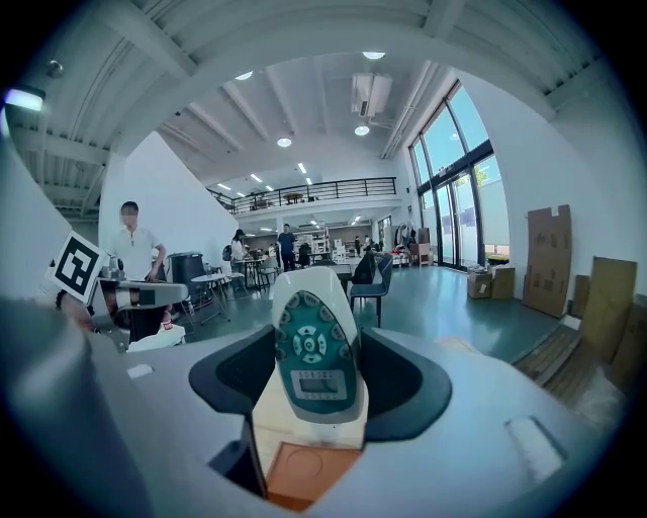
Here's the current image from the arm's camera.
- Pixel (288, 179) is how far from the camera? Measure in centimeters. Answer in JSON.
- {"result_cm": 683.8}
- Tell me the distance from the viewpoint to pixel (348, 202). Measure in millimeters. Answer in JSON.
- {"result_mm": 5754}
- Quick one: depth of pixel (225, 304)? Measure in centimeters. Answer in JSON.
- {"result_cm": 260.7}
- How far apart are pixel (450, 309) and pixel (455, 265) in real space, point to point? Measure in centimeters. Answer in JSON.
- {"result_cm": 242.1}
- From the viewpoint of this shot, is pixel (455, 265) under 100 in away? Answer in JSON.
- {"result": false}
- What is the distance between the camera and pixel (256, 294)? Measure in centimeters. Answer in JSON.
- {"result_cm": 315.6}
